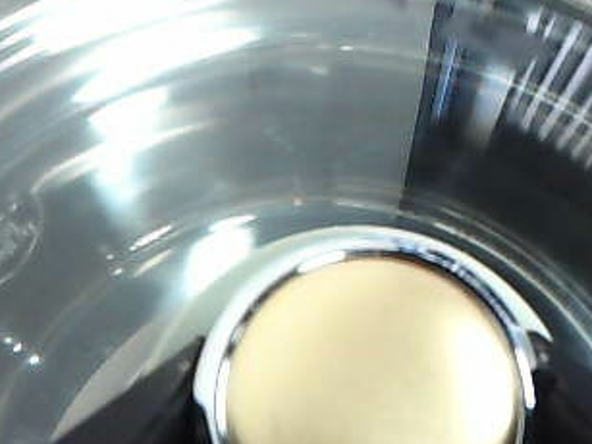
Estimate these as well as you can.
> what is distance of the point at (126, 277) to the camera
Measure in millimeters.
221 mm
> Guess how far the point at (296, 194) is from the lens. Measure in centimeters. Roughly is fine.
23 cm
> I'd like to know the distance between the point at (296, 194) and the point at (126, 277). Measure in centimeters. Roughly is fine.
5 cm
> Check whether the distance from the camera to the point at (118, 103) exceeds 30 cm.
no
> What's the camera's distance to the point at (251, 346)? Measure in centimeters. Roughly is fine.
11 cm
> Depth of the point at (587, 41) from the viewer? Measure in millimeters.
203 mm
